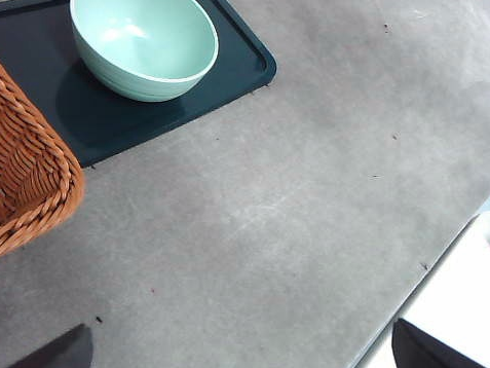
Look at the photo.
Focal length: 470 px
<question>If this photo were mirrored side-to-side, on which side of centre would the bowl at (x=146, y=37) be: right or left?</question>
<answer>Right</answer>
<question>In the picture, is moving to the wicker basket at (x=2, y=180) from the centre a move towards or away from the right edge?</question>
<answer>Away from</answer>
